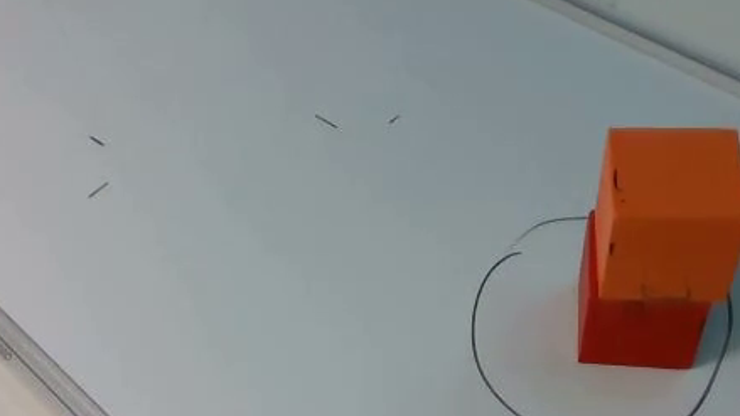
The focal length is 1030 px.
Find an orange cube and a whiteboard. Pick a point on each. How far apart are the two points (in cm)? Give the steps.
Orange cube: pixel (673, 206), depth ≈ 39.0 cm
Whiteboard: pixel (235, 149), depth ≈ 58.3 cm
Gap across the image ≈ 20.1 cm
Depth gap = 58.3 − 39.0 = 19.3 cm
Total distance = √(gap across the image² + depth gap²) = √(20.1² + 19.3²) = 27.9 cm
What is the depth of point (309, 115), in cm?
59.5
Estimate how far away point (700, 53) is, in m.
0.611
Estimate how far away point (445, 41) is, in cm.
62.6
